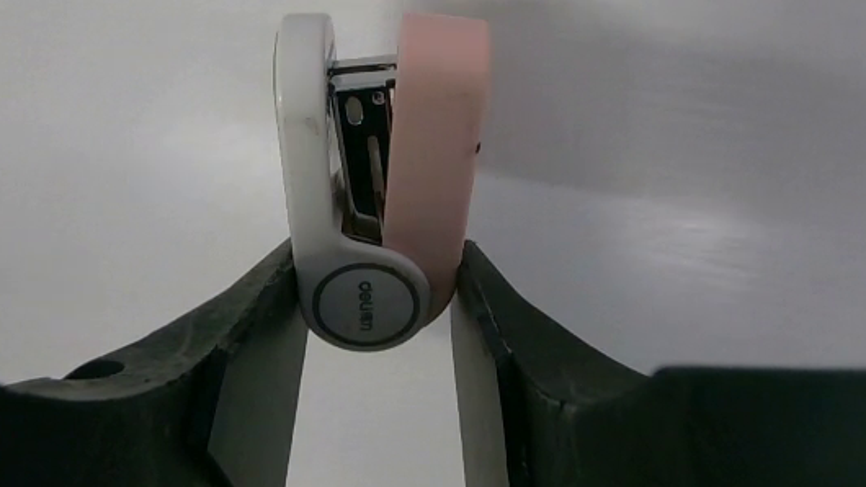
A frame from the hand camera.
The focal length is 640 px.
How wide must the gripper open to fit around the small stapler at (440,128)?
3.4cm
Measure the small stapler at (440,128) for me, longest side.
5.9cm
Give the depth of the small stapler at (440,128) relative to the camera.
11.3cm
